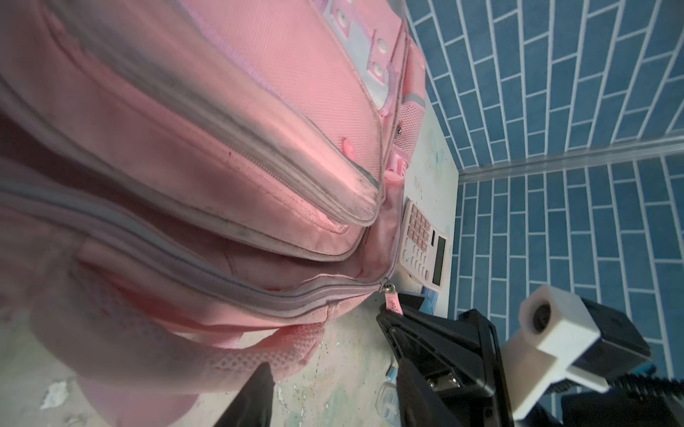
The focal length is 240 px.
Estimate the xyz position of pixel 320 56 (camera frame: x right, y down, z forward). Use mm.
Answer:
(-9, -122, 177)

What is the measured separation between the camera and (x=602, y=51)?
43.7cm

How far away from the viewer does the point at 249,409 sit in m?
0.070

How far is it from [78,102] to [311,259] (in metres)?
0.131

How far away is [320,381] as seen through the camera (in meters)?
0.264

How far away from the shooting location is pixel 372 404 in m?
0.348

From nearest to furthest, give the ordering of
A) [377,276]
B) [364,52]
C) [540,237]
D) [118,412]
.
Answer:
[118,412] → [377,276] → [364,52] → [540,237]

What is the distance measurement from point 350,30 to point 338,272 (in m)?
0.197

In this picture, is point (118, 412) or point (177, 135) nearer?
point (177, 135)

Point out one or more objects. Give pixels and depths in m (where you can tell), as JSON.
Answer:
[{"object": "mesh carry handle", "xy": [241, 362]}, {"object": "pale calculator", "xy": [421, 247], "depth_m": 0.447}]

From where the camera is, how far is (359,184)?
0.185 m

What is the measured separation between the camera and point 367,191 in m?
0.195

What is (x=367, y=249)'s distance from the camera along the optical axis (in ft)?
0.699

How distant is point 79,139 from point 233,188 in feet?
0.192

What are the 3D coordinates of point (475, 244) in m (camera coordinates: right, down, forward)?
(0.436, 0.034, 0.732)

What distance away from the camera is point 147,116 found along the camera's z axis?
0.337 feet

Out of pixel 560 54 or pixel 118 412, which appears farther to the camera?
pixel 560 54

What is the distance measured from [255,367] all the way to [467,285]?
2.442ft
